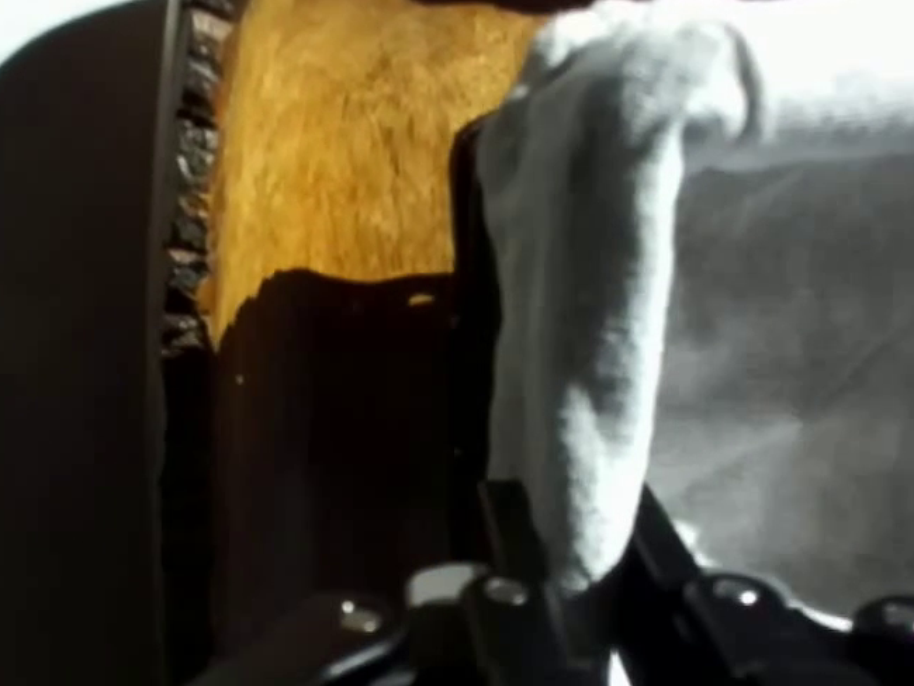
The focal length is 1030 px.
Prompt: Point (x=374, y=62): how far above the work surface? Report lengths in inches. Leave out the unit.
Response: 0.8

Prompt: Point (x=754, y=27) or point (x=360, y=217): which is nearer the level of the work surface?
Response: point (x=360, y=217)

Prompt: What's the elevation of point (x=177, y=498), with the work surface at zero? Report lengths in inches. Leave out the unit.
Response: 2.3

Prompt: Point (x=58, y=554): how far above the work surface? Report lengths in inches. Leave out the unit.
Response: 0.0

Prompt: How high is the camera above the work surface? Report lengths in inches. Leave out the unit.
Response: 9.8

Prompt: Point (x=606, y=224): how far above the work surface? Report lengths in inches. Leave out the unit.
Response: 5.1

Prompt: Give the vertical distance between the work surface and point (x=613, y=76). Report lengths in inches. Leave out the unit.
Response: 5.0

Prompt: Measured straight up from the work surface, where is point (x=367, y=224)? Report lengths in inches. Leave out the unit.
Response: 0.7

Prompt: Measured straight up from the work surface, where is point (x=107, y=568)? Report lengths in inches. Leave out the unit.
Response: 0.0

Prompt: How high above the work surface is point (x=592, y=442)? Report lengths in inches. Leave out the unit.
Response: 5.2

